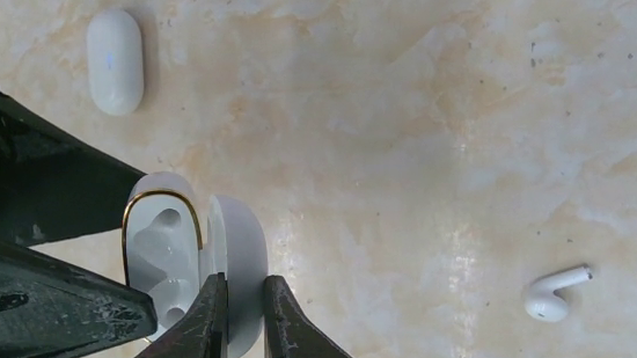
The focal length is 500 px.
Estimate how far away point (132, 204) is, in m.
0.148
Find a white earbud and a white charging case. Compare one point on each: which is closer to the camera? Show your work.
White earbud: at (547, 306), depth ≈ 22.9 cm
White charging case: at (169, 262), depth ≈ 15.3 cm
Comparison: 15.3 < 22.9
Closer: white charging case
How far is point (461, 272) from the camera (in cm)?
25.2
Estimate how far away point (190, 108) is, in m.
0.320
